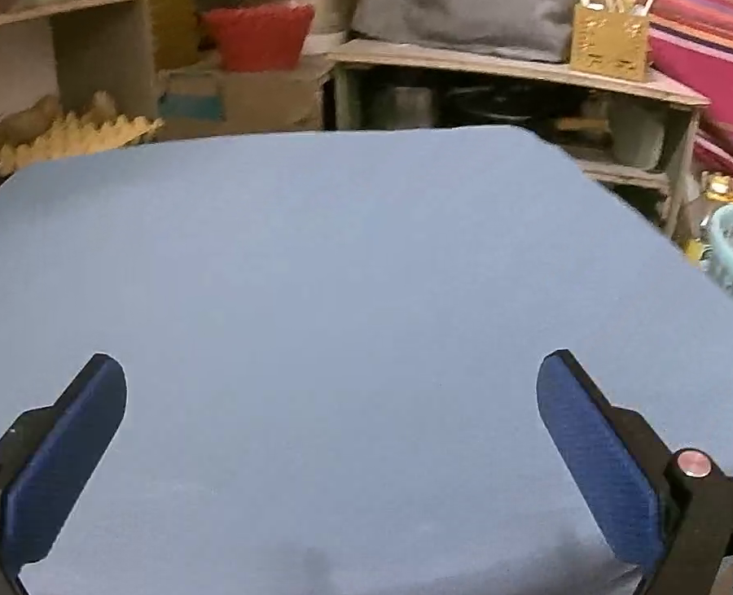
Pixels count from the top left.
Is the spot at (21, 174) in excess of 10 inches from the lens? Return a boolean. Answer: True
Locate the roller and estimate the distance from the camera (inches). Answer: Not in this picture.
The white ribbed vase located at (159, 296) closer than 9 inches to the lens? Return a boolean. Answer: No white ribbed vase in view.
